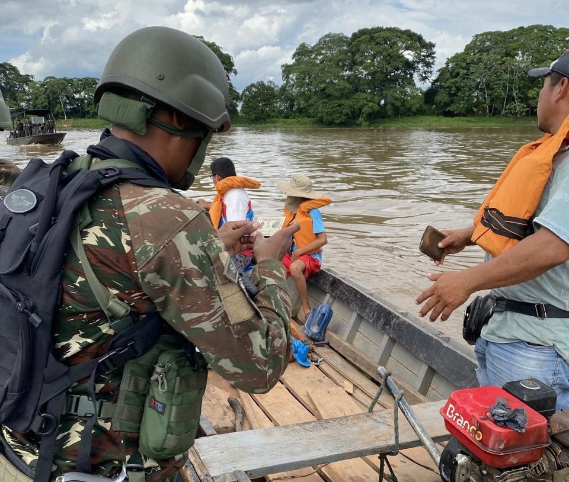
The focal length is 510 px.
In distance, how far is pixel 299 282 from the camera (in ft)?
19.9

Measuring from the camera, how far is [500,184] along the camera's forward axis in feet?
8.51

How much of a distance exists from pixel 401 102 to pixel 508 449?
6418 cm

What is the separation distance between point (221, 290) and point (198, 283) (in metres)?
0.06

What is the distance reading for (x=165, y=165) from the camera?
61.1 inches

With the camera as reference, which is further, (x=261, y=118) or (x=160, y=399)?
(x=261, y=118)

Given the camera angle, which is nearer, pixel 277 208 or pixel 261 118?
pixel 277 208

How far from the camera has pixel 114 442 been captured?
146 centimetres

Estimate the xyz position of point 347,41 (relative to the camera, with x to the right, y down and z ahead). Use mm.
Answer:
(9314, -29797, 76562)

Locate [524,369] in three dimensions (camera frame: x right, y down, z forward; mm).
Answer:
(1052, 562, 2250)

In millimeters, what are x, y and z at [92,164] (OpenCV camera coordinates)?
(-546, -217, 1464)

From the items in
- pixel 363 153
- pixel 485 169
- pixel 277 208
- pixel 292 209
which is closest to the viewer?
pixel 292 209

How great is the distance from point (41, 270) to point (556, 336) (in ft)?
6.62

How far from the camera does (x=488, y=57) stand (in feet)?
192

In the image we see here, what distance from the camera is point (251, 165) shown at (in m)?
26.4

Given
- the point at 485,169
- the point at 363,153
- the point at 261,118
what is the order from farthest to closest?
the point at 261,118 → the point at 363,153 → the point at 485,169

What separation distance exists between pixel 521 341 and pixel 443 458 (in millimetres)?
661

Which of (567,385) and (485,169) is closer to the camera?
(567,385)

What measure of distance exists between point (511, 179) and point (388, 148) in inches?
1277

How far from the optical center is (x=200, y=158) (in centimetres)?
166

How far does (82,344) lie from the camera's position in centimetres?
136

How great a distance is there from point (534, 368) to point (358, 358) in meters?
2.65

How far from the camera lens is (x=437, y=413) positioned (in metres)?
2.86
